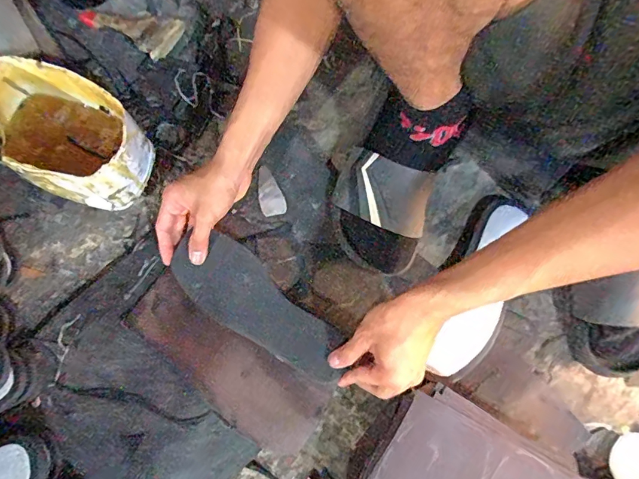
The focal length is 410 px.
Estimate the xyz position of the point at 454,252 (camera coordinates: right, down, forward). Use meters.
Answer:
(0.160, 0.017, 0.537)

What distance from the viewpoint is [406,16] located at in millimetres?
256

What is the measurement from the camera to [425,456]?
1.378 ft

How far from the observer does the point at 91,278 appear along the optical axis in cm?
49.5

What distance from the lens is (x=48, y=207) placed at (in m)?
0.506

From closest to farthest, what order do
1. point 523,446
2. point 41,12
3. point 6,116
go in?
point 523,446 → point 6,116 → point 41,12

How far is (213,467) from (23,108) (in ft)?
1.670

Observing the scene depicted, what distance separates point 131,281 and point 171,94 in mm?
270

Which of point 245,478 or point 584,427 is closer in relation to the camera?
point 245,478

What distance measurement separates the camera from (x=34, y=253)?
1.640ft

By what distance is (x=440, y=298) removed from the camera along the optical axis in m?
0.377

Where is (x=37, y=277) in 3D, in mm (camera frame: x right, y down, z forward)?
(-380, 51, 498)

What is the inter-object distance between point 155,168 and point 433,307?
39.2cm

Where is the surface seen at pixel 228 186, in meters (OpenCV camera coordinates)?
(-0.103, -0.059, 0.447)

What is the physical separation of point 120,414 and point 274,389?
188 millimetres

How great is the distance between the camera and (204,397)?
1.519ft

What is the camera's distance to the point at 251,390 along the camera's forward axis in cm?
46.9

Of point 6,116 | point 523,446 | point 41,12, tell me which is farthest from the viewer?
point 41,12

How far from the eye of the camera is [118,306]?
48.1cm

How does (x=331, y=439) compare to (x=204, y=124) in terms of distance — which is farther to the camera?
(x=204, y=124)

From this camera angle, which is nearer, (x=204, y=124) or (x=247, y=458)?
(x=247, y=458)

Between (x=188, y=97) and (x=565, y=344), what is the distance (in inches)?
22.03

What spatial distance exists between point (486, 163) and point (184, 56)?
1.426ft
